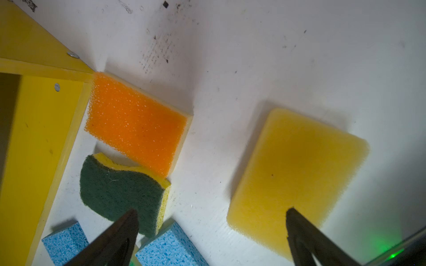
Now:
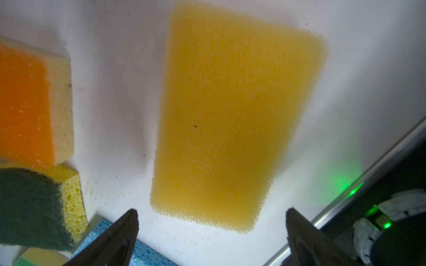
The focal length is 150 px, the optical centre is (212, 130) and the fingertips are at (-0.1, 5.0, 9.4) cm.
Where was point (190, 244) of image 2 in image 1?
[236, 263]
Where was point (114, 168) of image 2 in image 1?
[196, 186]
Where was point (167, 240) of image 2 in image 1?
[217, 254]
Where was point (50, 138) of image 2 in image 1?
[172, 160]
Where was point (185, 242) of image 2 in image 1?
[232, 260]
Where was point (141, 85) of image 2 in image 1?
[232, 138]
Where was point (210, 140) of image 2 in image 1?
[280, 186]
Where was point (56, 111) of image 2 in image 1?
[179, 145]
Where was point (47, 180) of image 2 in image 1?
[159, 186]
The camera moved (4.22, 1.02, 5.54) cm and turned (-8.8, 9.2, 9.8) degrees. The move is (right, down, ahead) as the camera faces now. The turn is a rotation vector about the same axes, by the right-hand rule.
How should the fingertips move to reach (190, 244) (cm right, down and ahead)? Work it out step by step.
Match in image 1: (236, 263)
Lens distortion: small
With the camera's turn undone = (236, 263) rotated by (8.8, -9.2, -9.8) degrees = (228, 221)
Disparity in x = 228 − 190 = 38 px
Pixels from centre = 228 − 212 = 16 px
Depth = (focal length × move right − pixels from centre × move ahead) ÷ disparity = (150 × 4.22 − 16 × 5.54) ÷ 38 = (633 − 88.64) ÷ 38 = 544.36 ÷ 38 = 14.3 cm
Right of the camera ≈ -2.1 cm
Down from the camera ≈ 10.3 cm
Offset = (right, down, depth) − fingertips = (-2.1, 10.3, 14.3) − (-0.1, 5.0, 9.4) = (-2.0, 5.3, 4.9) cm
If I closed now, would that point be between the fingertips? no
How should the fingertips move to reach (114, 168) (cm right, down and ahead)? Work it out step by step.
Match in image 1: (196, 186)
Lens distortion: small
With the camera's turn undone = (196, 186) rotated by (8.8, -9.2, -9.8) degrees = (180, 166)
Disparity in x = 180 − 114 = 66 px
Pixels from centre = 180 − 212 = -32 px
Depth = (focal length × move right − pixels from centre × move ahead) ÷ disparity = (150 × 4.22 − (-32) × 5.54) ÷ 66 = (633 − (-177.28)) ÷ 66 = 810.28 ÷ 66 = 12.3 cm
Right of the camera ≈ -8.0 cm
Down from the camera ≈ 2.9 cm
Offset = (right, down, depth) − fingertips = (-8.0, 2.9, 12.3) − (-0.1, 5.0, 9.4) = (-7.9, -2.1, 2.9) cm
If I closed now, would that point be between the fingertips? no
